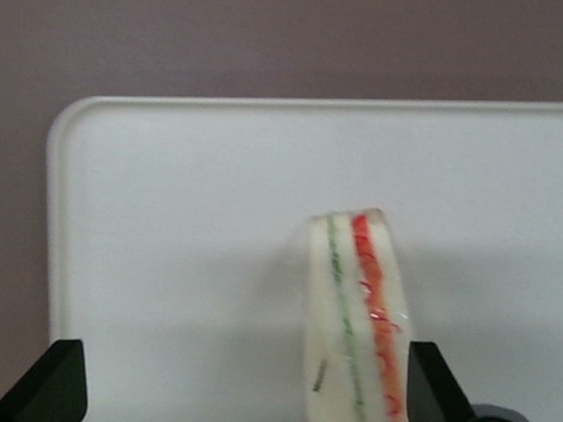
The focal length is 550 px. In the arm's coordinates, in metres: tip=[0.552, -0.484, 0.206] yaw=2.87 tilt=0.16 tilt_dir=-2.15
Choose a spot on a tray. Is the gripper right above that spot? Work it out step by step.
Tray: at (185, 198)
Going straight down, the gripper lands at: (257, 249)
Offset right in the image: about -0.046 m
Offset up in the image: about 0.035 m
Image right, in the arm's axes = (cos(yaw), sin(yaw)) = (cos(2.87), sin(2.87)) = (-0.963, 0.268)
Image up, in the arm's axes = (-sin(yaw), cos(yaw)) = (-0.268, -0.963)
Move = offset right * image right + offset up * image up = -0.046 * (-0.963, 0.268) + 0.035 * (-0.268, -0.963) = (0.035, -0.046) m
Target = tip + move = (0.552, -0.484) + (0.035, -0.046) = (0.587, -0.530) m
Distance to move = sqrt(0.035^2 + (-0.046)^2) = 0.058 m
Lined up (within 0.02 m)? 0.058 >= 0.02, so no
